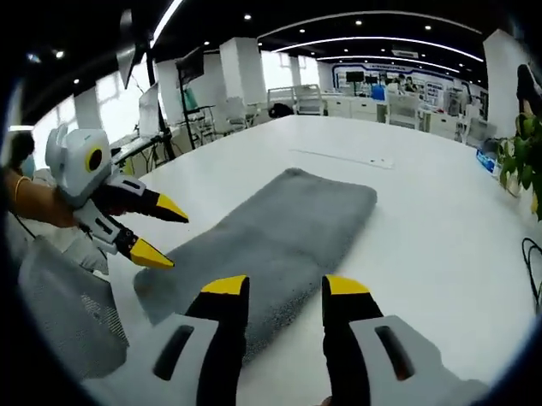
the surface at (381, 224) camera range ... 0.2 meters.
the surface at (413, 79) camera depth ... 3.5 meters.
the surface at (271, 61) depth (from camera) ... 4.5 meters.
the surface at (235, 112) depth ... 3.2 meters.
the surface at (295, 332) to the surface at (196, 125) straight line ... 2.5 meters.
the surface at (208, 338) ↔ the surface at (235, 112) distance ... 3.7 meters.
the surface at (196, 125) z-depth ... 2.1 meters.
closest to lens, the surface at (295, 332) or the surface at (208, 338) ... The surface at (208, 338).
